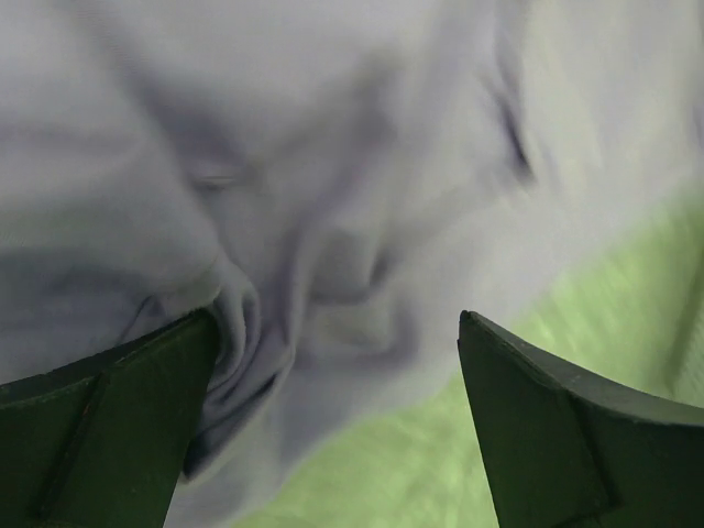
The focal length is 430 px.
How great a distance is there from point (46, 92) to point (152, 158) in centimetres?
2.8

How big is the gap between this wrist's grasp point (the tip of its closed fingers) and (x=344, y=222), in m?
0.04

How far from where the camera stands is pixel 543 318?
0.27 metres

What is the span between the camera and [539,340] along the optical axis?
26.9 cm

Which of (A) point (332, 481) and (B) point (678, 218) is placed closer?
(A) point (332, 481)

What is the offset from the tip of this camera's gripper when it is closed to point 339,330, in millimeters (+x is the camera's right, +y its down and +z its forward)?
(1, 10, 36)

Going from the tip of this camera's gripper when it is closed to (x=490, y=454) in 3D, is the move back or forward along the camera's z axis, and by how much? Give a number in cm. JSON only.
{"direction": "back", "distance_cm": 3.5}

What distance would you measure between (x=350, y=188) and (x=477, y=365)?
83 millimetres

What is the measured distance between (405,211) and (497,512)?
0.392 feet

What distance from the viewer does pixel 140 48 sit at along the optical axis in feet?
0.38

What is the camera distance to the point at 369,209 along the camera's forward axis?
0.17 meters

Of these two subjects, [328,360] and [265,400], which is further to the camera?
[328,360]

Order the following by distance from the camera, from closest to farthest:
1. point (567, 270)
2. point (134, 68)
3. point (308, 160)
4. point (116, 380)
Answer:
point (116, 380)
point (134, 68)
point (308, 160)
point (567, 270)

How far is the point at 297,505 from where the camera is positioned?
195 millimetres

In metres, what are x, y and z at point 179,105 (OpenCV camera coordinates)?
(-0.050, -0.047, 0.125)

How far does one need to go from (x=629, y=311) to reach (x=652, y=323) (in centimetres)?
5.9

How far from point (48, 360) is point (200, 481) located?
0.227 ft

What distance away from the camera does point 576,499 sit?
0.07m

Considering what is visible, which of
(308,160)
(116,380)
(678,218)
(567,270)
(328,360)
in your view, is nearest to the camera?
(116,380)

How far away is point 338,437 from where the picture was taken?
197 mm

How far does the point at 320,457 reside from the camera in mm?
195

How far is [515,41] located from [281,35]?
0.383ft

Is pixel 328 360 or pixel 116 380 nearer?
pixel 116 380

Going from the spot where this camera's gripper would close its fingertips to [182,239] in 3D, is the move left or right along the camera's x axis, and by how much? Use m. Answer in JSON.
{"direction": "left", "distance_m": 0.045}

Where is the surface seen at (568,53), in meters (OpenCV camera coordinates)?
(0.109, -0.107, 0.214)

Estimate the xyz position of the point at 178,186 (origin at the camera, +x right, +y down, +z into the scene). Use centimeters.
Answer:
(-5.2, -2.4, 13.1)

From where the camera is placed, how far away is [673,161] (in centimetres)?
29.8
